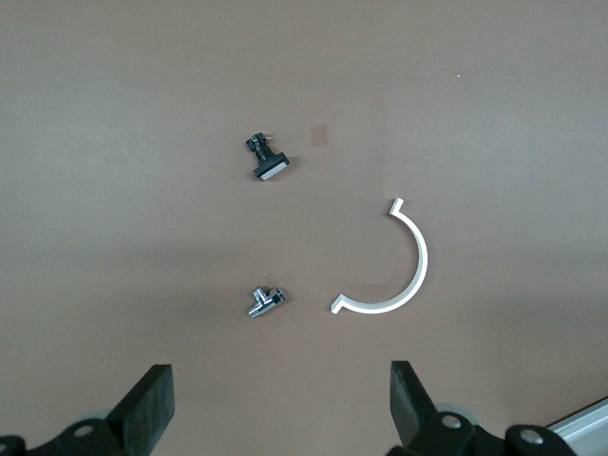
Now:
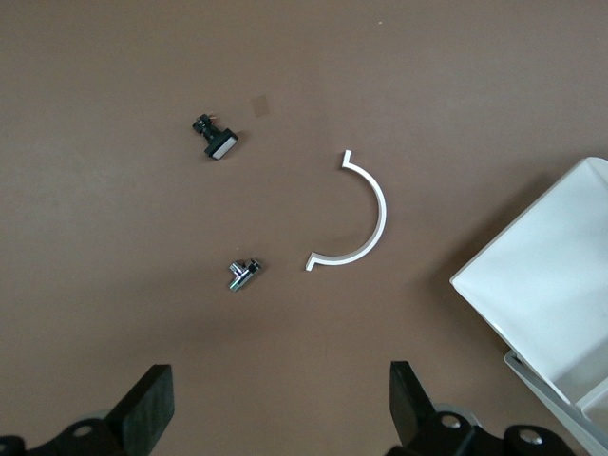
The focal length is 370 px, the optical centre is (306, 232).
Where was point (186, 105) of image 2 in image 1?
[244, 120]
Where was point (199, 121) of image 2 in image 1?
[254, 138]
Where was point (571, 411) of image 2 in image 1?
out of view
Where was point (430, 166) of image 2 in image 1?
[481, 231]
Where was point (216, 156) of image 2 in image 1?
[263, 177]
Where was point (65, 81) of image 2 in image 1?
[128, 72]
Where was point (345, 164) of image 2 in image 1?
[393, 212]
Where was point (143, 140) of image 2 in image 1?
[193, 146]
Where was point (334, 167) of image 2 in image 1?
[381, 212]
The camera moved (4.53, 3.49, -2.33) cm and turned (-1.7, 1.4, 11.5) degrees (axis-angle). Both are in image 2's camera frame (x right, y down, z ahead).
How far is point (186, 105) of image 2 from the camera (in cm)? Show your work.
Match in image 1: (244, 120)
Lens distortion: small
With the camera's turn undone = (244, 120) rotated by (1.7, -1.4, -11.5) degrees = (212, 123)
Shift in x = 212 - 186 = 26 px
Pixels from centre = 212 - 306 = -94 px
Depth = (focal length * move right - pixels from centre * move ahead) / shift = (370 * 4.53 - (-94) * (-2.33)) / 26 = (1676.1 - 219.02) / 26 = 1457.08 / 26 = 56.0 cm
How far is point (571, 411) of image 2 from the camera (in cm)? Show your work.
Match in image 1: out of view, so can't triangulate
Depth by eye ≈ 47.1 cm
